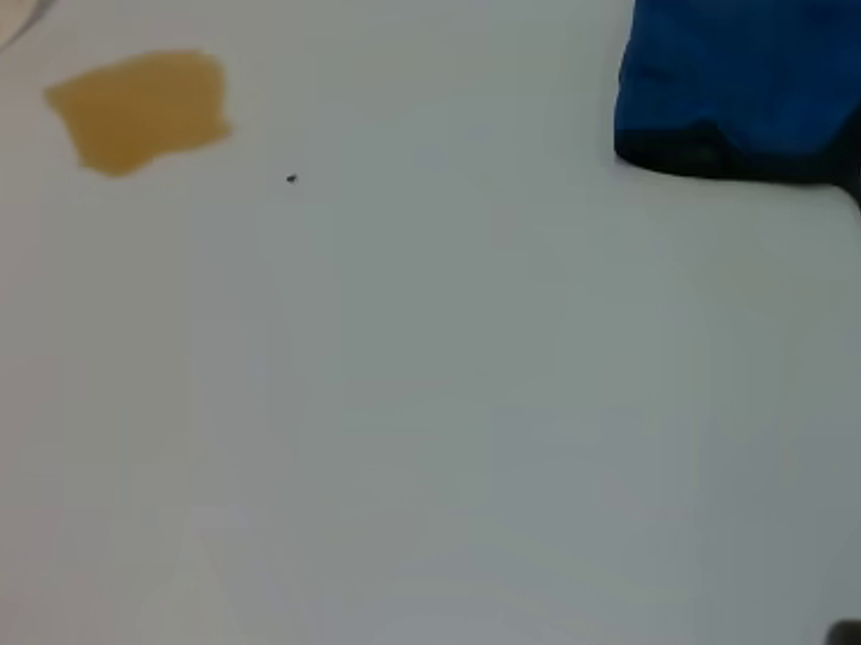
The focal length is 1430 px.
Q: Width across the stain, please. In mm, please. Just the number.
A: 69
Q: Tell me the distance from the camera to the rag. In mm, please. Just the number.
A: 609
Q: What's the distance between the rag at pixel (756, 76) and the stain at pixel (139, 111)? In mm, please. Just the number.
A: 263
